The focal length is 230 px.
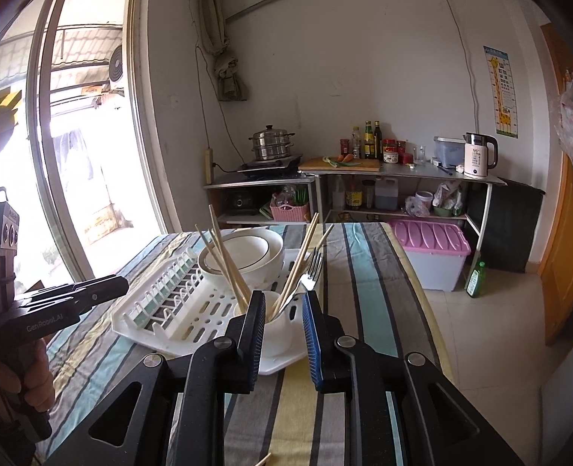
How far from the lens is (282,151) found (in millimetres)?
1383

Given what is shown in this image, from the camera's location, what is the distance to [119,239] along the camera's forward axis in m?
2.773

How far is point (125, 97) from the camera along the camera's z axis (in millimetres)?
980

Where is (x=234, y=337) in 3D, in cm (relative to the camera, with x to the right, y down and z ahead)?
(-2.0, 4.1, 8.3)

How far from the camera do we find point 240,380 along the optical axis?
61mm

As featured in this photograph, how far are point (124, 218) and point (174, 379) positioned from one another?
3785mm

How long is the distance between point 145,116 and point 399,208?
66.83 inches

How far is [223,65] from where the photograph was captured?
1.321 m

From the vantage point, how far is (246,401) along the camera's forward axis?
21.8 cm

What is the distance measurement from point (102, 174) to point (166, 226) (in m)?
2.370

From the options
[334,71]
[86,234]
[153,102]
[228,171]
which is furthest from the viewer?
[86,234]

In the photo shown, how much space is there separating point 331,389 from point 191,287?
42.0 centimetres

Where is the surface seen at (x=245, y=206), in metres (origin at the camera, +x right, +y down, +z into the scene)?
(-0.280, -0.182, 1.544)

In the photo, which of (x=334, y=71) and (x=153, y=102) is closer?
(x=153, y=102)

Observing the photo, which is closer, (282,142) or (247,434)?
(247,434)

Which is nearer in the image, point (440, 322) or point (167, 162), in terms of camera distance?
point (440, 322)

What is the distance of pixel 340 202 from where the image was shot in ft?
5.030

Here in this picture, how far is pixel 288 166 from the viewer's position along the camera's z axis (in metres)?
1.323

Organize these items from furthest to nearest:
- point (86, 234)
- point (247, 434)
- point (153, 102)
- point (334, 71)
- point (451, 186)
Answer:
point (86, 234) → point (334, 71) → point (451, 186) → point (153, 102) → point (247, 434)

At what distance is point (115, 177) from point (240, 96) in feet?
7.545

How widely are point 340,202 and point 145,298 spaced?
135.4 centimetres

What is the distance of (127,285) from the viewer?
0.571 ft

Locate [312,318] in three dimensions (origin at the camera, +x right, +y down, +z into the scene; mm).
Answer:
(12, 37, 96)
